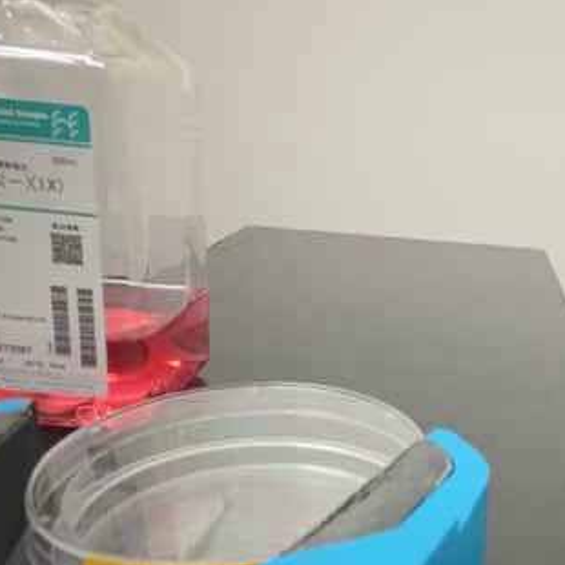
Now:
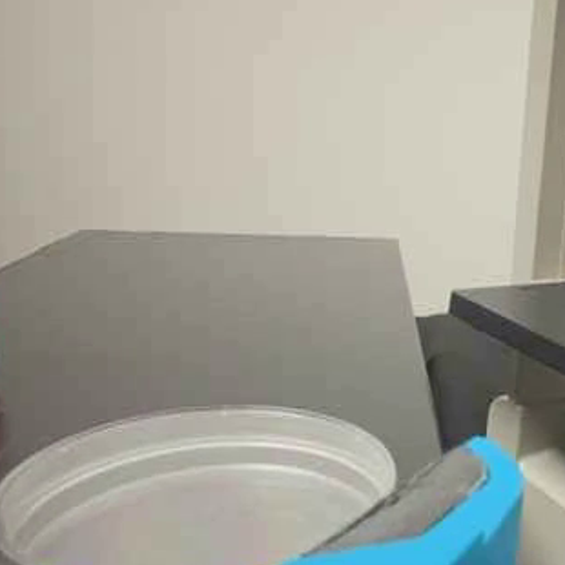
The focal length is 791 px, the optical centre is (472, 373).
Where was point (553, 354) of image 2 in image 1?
out of view
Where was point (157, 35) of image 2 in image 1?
[319, 41]
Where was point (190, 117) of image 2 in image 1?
[342, 121]
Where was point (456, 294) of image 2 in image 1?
out of view
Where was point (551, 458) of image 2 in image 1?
out of view
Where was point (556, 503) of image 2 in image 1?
out of view
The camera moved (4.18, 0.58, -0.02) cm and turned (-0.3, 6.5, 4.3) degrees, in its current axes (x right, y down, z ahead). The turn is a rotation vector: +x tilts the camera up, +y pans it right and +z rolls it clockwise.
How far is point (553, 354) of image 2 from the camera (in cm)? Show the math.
Match in image 1: out of view, so can't triangulate
Depth by eye ~ 31.3 cm
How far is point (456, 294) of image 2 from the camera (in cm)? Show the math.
Match in image 1: out of view, so can't triangulate
Depth by eye ~ 37.7 cm
